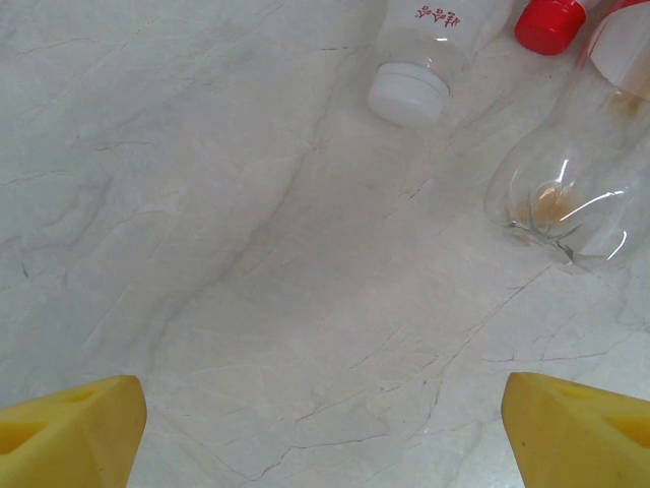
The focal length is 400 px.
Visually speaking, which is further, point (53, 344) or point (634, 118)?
point (53, 344)

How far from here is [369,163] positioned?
250 mm

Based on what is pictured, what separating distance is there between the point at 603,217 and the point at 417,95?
0.395ft

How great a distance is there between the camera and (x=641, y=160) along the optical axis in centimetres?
21.0

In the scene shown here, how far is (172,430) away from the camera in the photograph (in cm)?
26.7

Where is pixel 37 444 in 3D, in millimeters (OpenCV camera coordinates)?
(-44, 31, 62)

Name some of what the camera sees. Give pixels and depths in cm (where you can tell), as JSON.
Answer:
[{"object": "white-capped clear bottle", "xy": [416, 61]}, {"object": "red cap", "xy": [548, 25], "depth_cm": 20.3}]

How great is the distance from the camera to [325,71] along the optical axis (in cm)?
26.4

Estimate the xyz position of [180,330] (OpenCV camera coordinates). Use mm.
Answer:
(-95, 59, 273)

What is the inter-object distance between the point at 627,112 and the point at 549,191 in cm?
5.7

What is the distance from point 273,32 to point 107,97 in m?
0.14

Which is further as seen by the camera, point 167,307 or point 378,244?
point 167,307

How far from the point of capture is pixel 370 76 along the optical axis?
256mm

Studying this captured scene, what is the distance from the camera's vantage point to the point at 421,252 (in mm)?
235

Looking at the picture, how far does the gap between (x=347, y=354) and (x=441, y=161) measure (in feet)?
0.42

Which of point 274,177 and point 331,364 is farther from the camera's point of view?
point 274,177

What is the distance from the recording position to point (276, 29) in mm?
278

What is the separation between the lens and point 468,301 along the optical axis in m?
0.23
